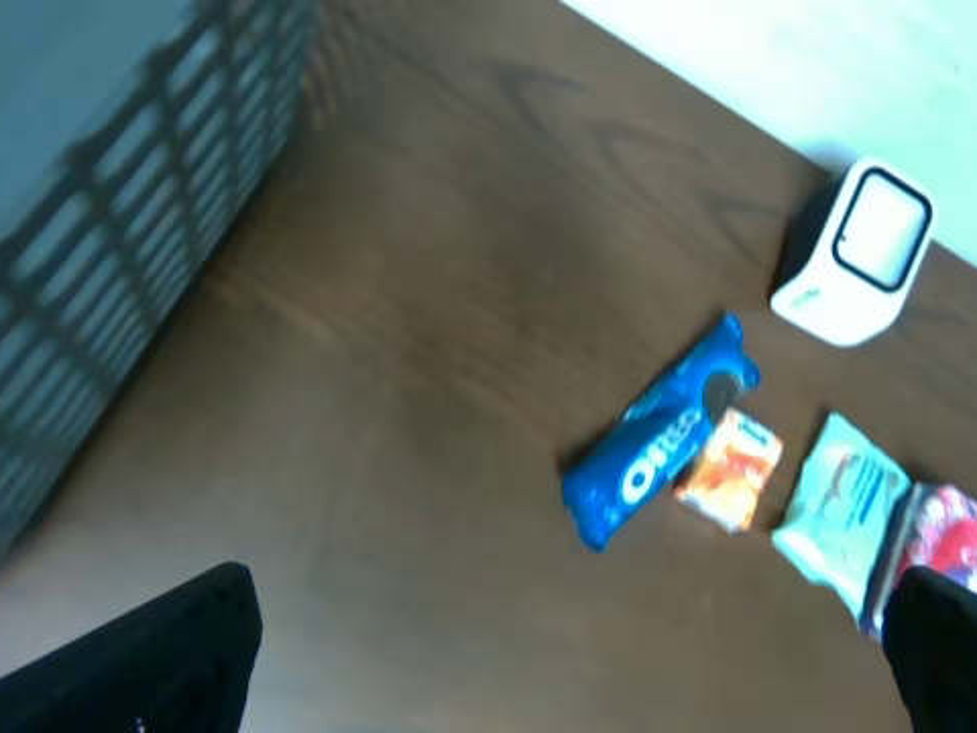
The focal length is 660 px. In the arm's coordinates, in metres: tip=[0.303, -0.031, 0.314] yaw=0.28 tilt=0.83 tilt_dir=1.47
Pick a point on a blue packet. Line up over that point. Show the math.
Blue packet: at (656, 438)
Where the gripper would land: (353, 573)
Error right in the picture ≈ 0.179 m
Error up in the picture ≈ 0.087 m
Picture right, in the arm's axes = (cos(yaw), sin(yaw)) = (cos(0.28), sin(0.28)) = (0.961, 0.276)
Picture up, in the arm's axes = (-sin(yaw), cos(yaw)) = (-0.276, 0.961)
Move = error right · picture right + error up · picture up = 0.179 · (0.961, 0.276) + 0.087 · (-0.276, 0.961) = (0.148, 0.133) m
New position = tip + move = (0.303, -0.031) + (0.148, 0.133) = (0.451, 0.102) m
Length of the move = √(0.148² + 0.133²) = 0.199 m
Lined up already (within 0.02 m)? 0.199 ≥ 0.02, so no
